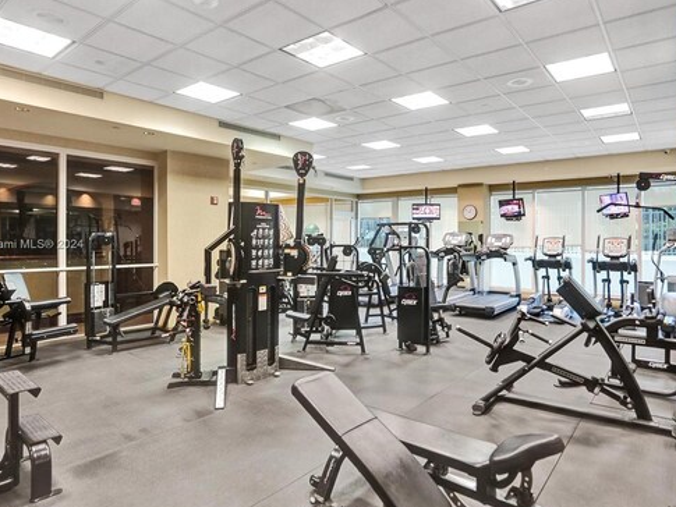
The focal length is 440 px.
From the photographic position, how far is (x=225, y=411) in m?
3.84

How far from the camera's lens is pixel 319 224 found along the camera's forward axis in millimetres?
14126

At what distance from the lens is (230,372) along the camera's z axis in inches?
180

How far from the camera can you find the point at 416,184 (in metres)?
13.0

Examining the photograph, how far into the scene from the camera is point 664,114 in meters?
6.50

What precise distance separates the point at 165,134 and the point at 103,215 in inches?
76.4

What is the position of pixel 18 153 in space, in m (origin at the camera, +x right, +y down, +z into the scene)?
(-4.58, -1.44, 6.42)

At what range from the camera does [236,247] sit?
458cm

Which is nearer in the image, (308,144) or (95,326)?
(95,326)

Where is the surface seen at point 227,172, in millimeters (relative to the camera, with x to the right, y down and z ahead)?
(-2107, -1576, 8470)

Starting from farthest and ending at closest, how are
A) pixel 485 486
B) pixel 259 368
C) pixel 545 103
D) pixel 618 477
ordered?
1. pixel 545 103
2. pixel 259 368
3. pixel 618 477
4. pixel 485 486

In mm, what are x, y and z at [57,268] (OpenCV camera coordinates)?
(-4145, 210, 6639)

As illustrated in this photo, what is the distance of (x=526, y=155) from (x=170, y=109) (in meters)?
7.55

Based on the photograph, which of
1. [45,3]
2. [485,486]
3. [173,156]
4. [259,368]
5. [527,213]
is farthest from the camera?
[527,213]

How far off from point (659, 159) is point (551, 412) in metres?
8.26

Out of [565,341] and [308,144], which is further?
[308,144]

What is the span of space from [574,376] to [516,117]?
14.9 ft

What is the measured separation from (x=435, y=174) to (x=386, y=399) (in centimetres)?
945

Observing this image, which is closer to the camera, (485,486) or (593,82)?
(485,486)

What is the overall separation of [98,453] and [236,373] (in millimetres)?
1564

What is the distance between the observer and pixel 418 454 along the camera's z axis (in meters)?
2.26

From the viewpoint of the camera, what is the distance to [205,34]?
4149mm

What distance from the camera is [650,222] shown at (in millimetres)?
9761
